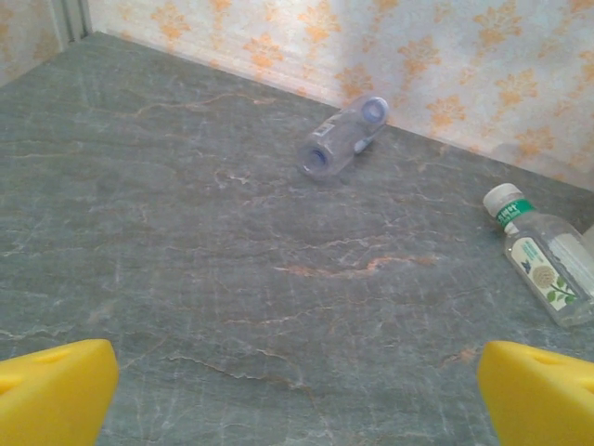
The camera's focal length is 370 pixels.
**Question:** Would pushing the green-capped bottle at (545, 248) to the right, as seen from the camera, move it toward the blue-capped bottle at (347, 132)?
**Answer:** no

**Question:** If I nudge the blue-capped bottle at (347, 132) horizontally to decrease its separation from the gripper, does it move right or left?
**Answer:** left

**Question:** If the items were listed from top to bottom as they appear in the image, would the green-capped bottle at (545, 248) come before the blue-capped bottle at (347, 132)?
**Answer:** no

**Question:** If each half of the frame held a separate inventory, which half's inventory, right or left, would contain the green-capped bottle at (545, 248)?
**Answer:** right

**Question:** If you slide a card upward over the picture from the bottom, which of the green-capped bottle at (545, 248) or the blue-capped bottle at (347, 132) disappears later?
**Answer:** the blue-capped bottle

